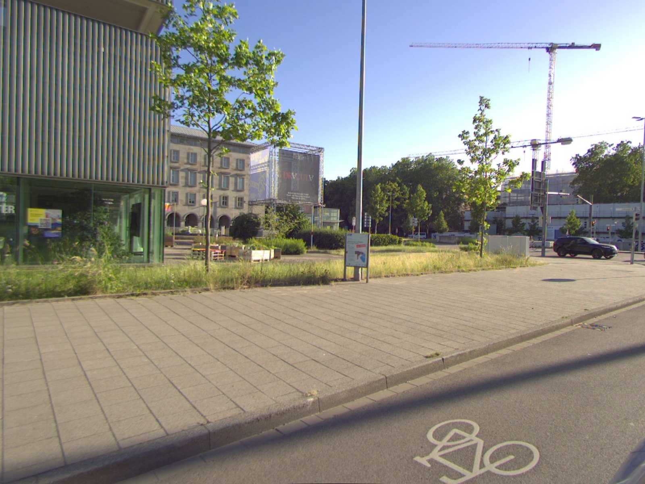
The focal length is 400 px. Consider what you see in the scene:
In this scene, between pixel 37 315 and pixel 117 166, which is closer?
pixel 37 315

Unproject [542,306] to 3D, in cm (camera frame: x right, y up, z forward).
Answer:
(442, -125, 791)

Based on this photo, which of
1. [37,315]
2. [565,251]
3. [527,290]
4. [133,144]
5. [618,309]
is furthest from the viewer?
[565,251]

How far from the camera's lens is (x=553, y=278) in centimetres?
1269

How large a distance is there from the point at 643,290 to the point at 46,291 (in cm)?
1435

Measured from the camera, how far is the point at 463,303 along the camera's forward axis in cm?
785

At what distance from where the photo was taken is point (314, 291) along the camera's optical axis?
8.66m

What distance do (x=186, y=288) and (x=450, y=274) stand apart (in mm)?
7993

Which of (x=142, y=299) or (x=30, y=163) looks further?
(x=30, y=163)

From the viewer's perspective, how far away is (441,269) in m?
13.5

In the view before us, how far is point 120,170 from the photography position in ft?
43.4

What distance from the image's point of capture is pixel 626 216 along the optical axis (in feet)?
239

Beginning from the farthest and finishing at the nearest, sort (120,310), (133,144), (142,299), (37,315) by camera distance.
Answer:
1. (133,144)
2. (142,299)
3. (120,310)
4. (37,315)

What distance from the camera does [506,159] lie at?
58.8 feet

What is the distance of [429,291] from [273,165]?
32.5 metres

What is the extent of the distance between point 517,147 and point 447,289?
10.9 metres

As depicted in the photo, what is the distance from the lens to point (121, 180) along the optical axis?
520 inches

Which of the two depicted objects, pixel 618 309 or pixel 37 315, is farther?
pixel 618 309

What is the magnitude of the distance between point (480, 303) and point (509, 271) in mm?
7212

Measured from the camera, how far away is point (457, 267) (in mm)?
14177

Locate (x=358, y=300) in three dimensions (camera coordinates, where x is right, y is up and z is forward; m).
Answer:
(0.71, -1.10, 7.87)

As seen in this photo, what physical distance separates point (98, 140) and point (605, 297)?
14856mm

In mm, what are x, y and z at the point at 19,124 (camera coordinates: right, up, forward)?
(-8682, 3243, 11756)
